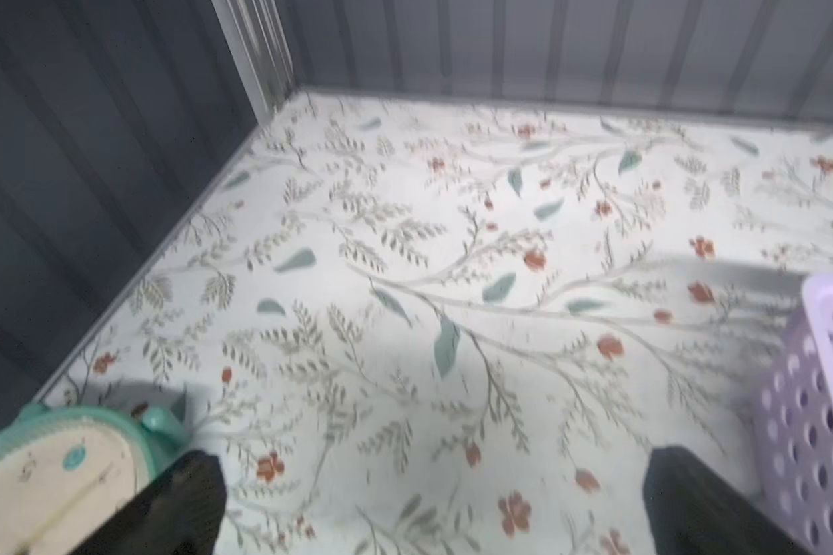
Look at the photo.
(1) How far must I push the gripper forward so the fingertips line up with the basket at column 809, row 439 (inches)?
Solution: Approximately 2.3 inches.
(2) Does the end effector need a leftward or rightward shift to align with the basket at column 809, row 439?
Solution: Right.
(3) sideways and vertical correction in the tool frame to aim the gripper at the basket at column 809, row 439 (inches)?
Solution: Right: 6.0 inches, then down: 2.7 inches.
